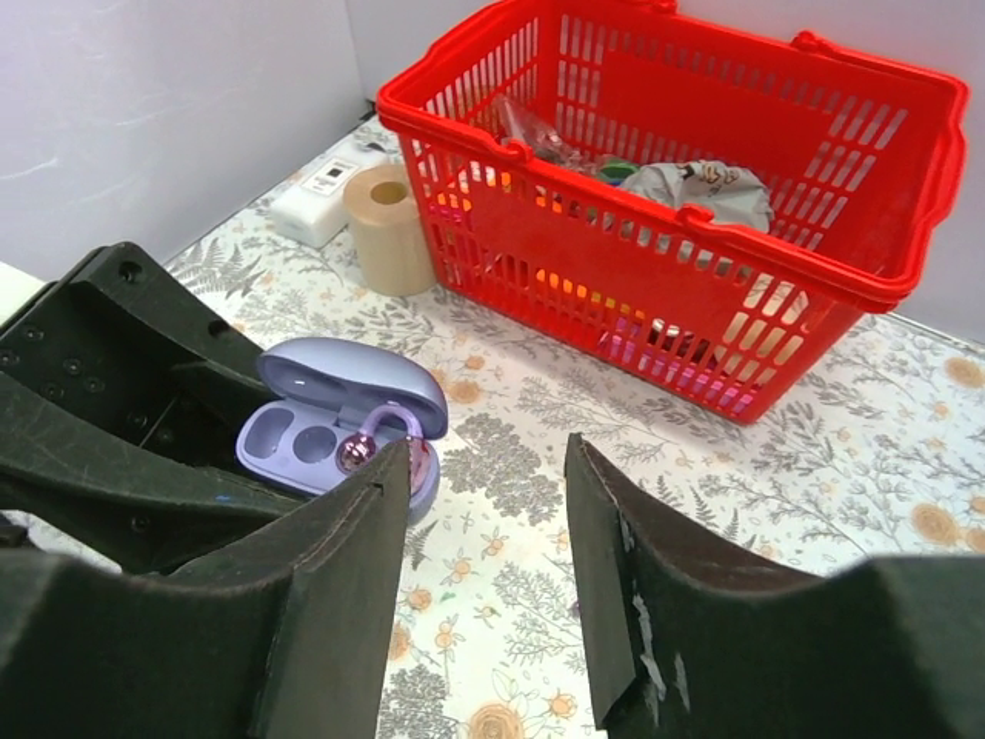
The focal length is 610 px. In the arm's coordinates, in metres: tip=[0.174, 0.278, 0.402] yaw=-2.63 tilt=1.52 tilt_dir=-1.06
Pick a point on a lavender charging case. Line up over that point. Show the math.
Lavender charging case: at (330, 381)
Where the gripper would land: (500, 708)
Error right in the picture ~ -0.049 m
Error up in the picture ~ 0.035 m
Picture right, in the arm's axes = (cos(yaw), sin(yaw)) = (cos(-2.63), sin(-2.63)) = (-0.872, -0.490)
Picture up, in the arm's axes = (-sin(yaw), cos(yaw)) = (0.490, -0.872)
Move = error right * picture right + error up * picture up = -0.049 * (-0.872, -0.490) + 0.035 * (0.490, -0.872) = (0.060, -0.007) m
Target = tip + move = (0.174, 0.278) + (0.060, -0.007) = (0.234, 0.271) m
Length of the move = sqrt(0.060**2 + (-0.007)**2) = 0.060 m
Lined up before the move (within 0.02 m)? 0.060 >= 0.02, so no
